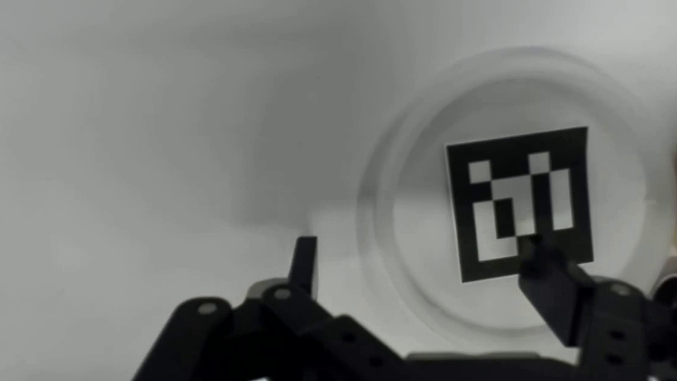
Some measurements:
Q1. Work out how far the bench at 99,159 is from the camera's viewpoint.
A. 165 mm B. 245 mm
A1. A

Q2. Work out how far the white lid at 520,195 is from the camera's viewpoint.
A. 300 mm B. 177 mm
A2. B

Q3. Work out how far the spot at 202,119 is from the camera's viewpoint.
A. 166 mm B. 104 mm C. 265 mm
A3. A

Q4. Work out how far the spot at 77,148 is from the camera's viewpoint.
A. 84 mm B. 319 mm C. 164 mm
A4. C

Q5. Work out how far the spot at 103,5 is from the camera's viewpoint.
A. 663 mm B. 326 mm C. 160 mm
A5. C

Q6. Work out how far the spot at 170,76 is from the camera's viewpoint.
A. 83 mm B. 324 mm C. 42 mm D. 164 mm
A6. D

